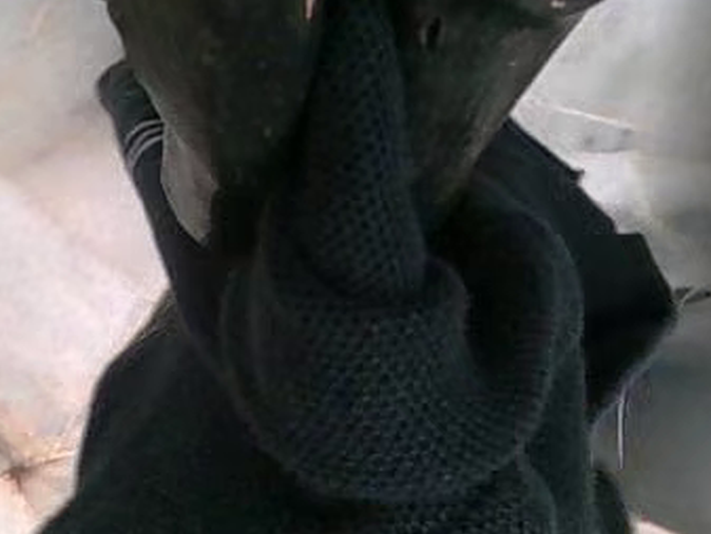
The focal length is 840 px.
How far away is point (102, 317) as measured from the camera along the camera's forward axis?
86.2 centimetres

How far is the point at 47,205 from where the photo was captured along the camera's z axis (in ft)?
2.634

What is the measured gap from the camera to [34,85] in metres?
0.759

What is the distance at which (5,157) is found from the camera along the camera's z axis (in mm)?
774

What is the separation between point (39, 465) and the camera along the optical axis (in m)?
0.904

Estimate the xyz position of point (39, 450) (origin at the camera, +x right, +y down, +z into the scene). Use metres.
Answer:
(-0.352, 0.204, 0.898)

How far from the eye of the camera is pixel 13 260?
81.3 centimetres

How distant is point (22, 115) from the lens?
2.509ft

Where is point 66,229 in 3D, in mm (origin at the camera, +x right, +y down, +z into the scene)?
(-287, -39, 816)

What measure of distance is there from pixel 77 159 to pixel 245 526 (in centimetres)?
78.2

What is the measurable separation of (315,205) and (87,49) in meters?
0.767

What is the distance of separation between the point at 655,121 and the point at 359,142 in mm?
960

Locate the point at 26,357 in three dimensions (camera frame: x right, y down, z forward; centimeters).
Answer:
(-34.7, 9.5, 85.4)

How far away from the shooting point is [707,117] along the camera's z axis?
968mm

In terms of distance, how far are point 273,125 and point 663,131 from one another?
0.969 meters

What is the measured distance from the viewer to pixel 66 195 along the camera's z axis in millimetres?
805

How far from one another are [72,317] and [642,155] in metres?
0.634
